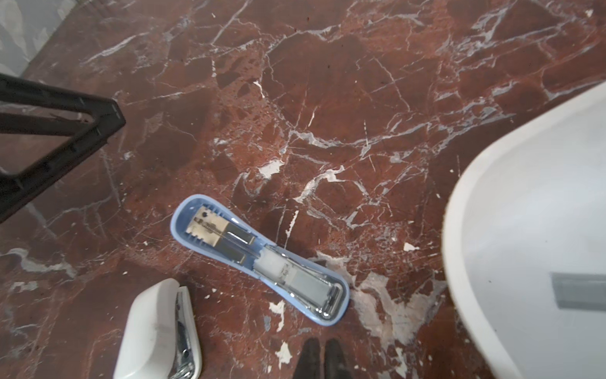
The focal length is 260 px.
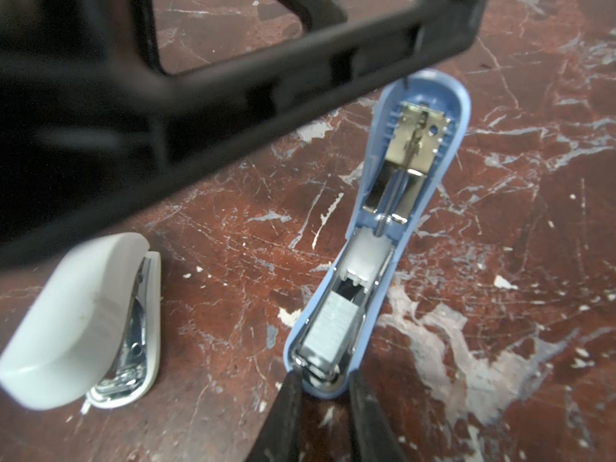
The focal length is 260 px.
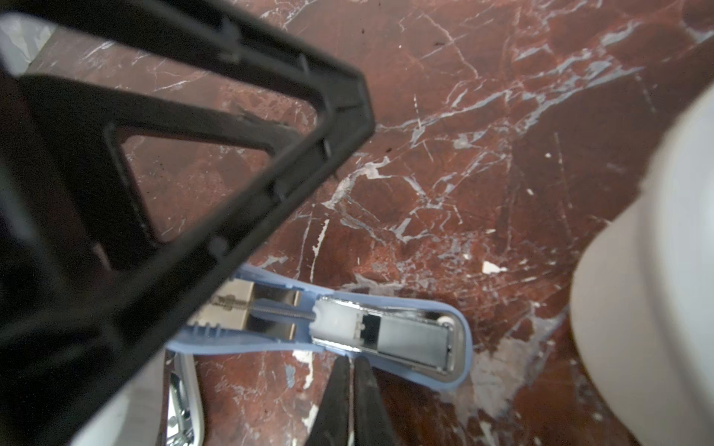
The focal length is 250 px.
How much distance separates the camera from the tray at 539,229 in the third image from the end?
5.0 inches
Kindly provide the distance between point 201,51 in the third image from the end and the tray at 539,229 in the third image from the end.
14.1 inches
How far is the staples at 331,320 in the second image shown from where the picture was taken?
4.0 inches
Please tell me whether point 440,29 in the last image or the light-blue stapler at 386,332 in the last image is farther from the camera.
Point 440,29 in the last image
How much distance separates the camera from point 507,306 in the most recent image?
3.8 inches
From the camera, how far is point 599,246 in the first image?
4.5 inches
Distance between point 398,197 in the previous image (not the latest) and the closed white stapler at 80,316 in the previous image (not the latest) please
4.4 inches
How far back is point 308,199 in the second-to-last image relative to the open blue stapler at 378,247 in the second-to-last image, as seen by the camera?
1.2 inches
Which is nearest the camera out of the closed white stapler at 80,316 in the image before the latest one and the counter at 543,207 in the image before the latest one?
The closed white stapler
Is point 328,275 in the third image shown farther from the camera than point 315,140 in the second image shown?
No
